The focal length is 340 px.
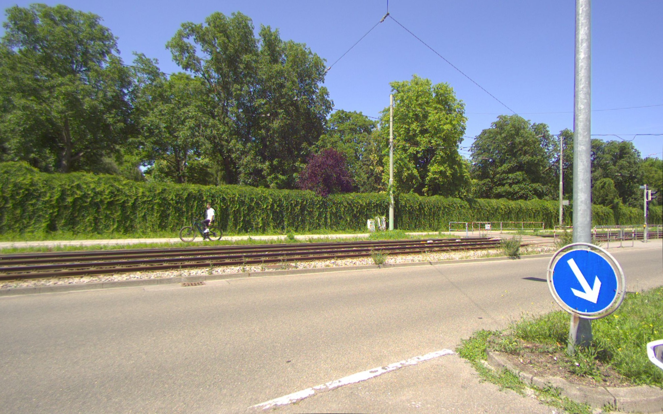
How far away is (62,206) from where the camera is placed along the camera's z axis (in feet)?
53.8

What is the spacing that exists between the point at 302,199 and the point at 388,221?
754cm

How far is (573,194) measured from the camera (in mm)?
50002

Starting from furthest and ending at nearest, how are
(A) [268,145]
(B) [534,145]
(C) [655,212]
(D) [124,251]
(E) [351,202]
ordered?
(C) [655,212], (B) [534,145], (A) [268,145], (E) [351,202], (D) [124,251]

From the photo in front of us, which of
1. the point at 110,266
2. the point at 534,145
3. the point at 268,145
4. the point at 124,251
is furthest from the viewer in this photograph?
the point at 534,145

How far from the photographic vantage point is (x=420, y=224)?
2890 cm

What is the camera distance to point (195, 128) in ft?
85.8

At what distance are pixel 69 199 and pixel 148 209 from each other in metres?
3.37

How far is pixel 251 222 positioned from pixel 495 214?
25.1m

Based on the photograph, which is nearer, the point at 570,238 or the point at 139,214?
the point at 570,238

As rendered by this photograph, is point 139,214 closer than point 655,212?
Yes

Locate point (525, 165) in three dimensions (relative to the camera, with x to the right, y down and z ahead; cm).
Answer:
(2437, -541, 4342)

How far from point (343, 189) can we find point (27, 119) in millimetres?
19115

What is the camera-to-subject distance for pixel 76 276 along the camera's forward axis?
7.99 meters

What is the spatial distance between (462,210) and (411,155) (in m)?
7.52

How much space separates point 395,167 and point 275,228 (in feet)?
50.5

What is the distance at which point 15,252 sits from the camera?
38.2 ft

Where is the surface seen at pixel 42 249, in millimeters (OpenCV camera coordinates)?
(-10323, 1368, 12032)

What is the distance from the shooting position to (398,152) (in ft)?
102

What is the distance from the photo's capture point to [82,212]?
16.8 m

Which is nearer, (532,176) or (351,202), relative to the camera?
(351,202)

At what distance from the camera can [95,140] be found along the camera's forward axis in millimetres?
24463

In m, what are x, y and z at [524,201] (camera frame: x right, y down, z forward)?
(20.78, -0.78, 37.07)
